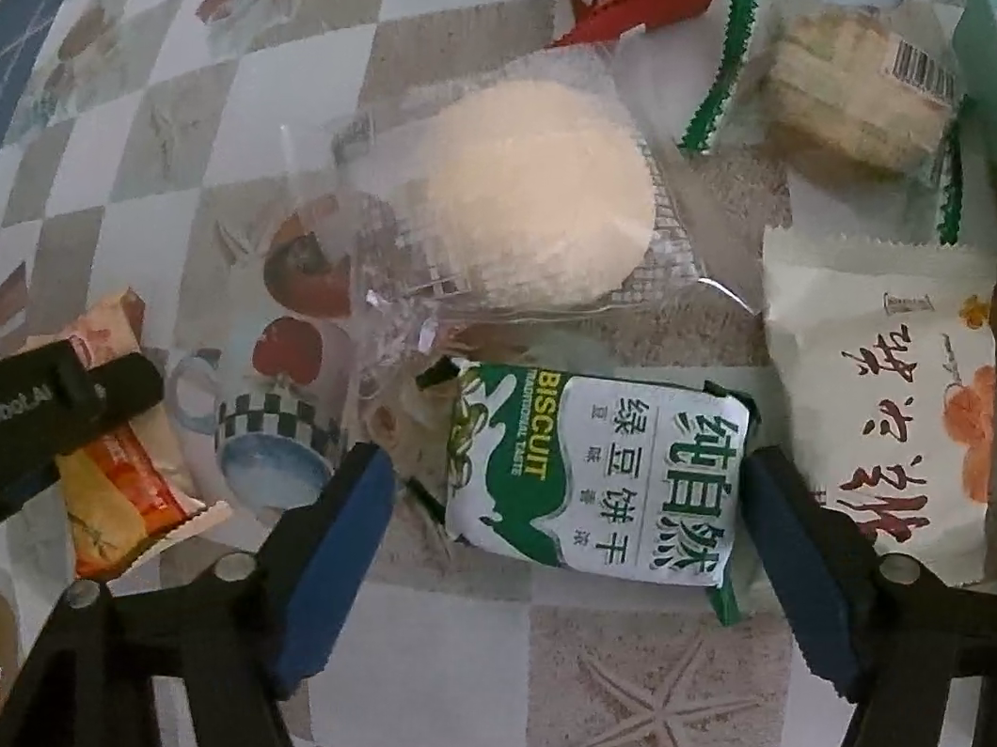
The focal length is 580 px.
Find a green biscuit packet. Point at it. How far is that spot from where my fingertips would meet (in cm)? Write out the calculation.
Where the fingertips would meet: at (566, 455), depth ≈ 12.9 cm
Green biscuit packet: at (595, 475), depth ≈ 11.2 cm
Forward = object depth − fingertip depth = 11.2 − 12.9 = -1.7 cm
Right of the fingertips ≈ 0.6 cm
Down from the fingertips ≈ 0.0 cm
Total distance = √(forward² + right² + down²) = √((-1.7)² + 0.6² + 0.0²) = 1.8 cm
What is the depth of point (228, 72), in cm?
19.8
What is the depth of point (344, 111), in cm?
17.9
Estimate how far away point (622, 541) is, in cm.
10.8
